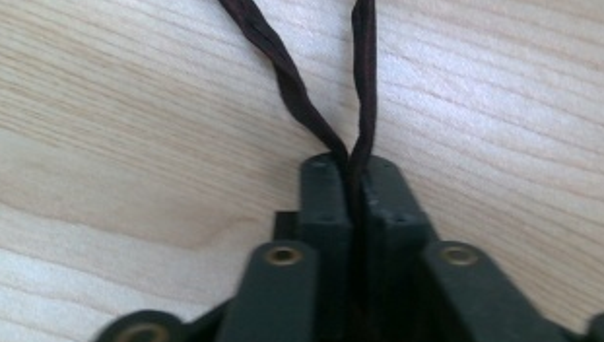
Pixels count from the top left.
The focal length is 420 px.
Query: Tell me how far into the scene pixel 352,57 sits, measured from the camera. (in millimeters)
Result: 107 mm
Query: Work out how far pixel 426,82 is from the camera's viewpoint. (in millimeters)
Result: 107 mm
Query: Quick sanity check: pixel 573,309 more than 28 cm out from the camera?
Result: no
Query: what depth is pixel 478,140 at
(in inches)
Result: 4 in
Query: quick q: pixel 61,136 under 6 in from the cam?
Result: yes
